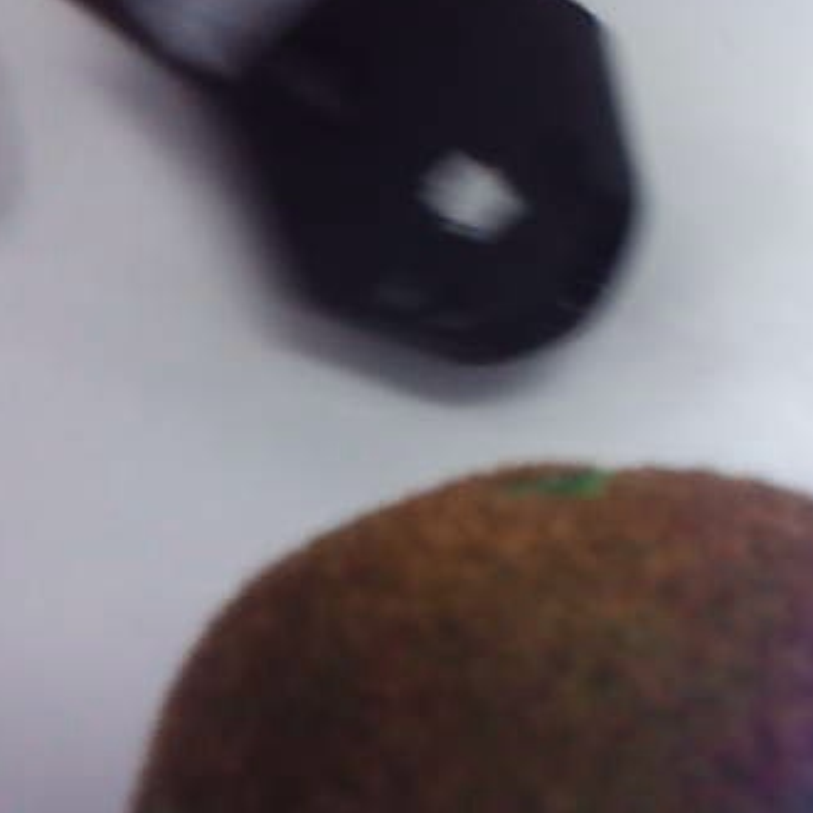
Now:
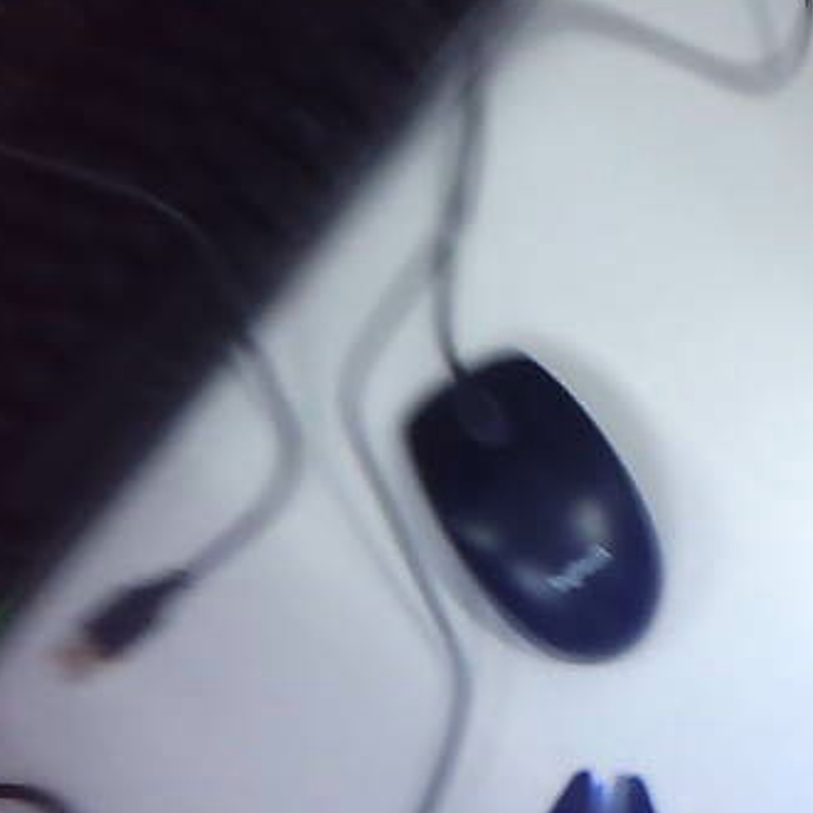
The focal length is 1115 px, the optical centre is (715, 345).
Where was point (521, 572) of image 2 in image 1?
out of view
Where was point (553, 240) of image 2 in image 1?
out of view
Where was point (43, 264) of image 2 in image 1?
out of view
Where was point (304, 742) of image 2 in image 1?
out of view
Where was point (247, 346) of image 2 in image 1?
out of view
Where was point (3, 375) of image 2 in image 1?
out of view
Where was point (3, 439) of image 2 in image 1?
out of view
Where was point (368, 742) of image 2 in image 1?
out of view
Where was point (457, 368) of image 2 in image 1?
out of view
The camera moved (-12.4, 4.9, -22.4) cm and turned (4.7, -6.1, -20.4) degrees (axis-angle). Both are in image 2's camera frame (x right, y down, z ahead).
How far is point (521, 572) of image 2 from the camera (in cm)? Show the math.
Match in image 1: out of view, so can't triangulate
Depth by eye ≈ 35.7 cm
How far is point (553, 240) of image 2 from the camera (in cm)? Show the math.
Match in image 1: out of view, so can't triangulate
Depth by eye ≈ 42.2 cm
